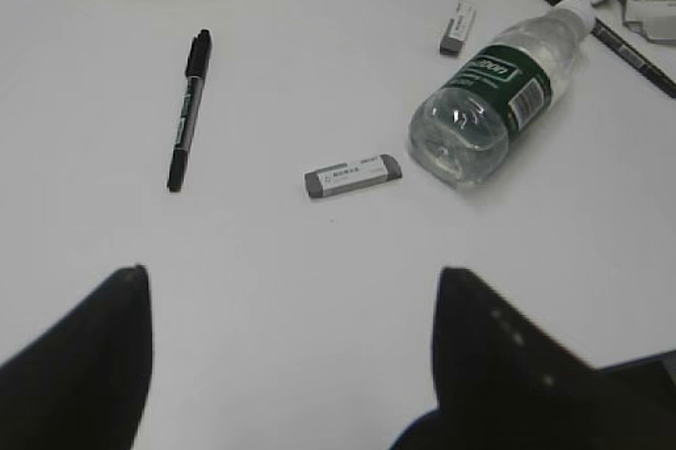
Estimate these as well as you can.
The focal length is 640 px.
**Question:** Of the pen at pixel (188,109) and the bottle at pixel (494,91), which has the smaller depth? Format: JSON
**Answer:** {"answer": "bottle"}

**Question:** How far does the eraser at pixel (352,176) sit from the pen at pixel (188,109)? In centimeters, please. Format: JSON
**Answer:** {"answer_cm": 12.2}

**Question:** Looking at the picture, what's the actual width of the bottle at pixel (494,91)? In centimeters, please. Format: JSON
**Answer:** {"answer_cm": 5.2}

